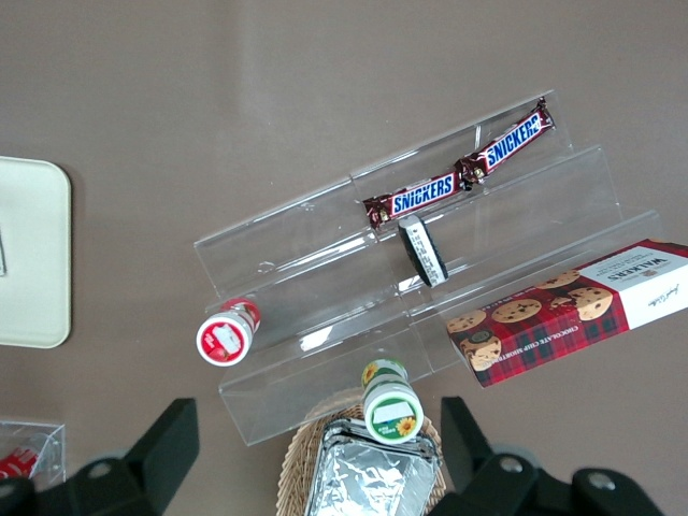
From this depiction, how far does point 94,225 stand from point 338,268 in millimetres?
328

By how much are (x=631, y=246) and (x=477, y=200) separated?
187mm

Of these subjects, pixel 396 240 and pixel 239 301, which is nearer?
pixel 239 301

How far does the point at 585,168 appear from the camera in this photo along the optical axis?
56.8 cm

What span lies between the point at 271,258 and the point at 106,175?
23.8 cm

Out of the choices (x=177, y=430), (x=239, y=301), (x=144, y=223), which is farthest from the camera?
(x=144, y=223)

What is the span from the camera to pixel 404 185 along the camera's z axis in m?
0.570

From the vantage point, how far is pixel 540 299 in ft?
1.327

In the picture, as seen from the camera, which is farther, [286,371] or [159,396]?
[159,396]

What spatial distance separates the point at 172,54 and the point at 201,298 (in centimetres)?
31.7

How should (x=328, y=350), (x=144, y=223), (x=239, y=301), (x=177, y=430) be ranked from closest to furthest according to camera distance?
(x=177, y=430)
(x=239, y=301)
(x=328, y=350)
(x=144, y=223)

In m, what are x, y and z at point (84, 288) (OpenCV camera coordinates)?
(-0.359, 0.046, 0.580)

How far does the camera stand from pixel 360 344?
47.6 centimetres

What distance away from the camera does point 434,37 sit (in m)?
0.546

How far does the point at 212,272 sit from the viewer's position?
577 mm

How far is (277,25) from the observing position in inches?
21.27

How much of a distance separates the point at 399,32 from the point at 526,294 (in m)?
0.360

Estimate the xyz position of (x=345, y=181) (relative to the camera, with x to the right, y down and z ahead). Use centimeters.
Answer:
(-0.7, -9.8, 56.5)

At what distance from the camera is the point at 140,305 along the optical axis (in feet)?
1.920

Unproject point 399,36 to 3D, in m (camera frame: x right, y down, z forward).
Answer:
(0.062, -0.279, 0.545)

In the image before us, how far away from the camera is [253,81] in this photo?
550mm

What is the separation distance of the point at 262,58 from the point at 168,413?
1.698ft
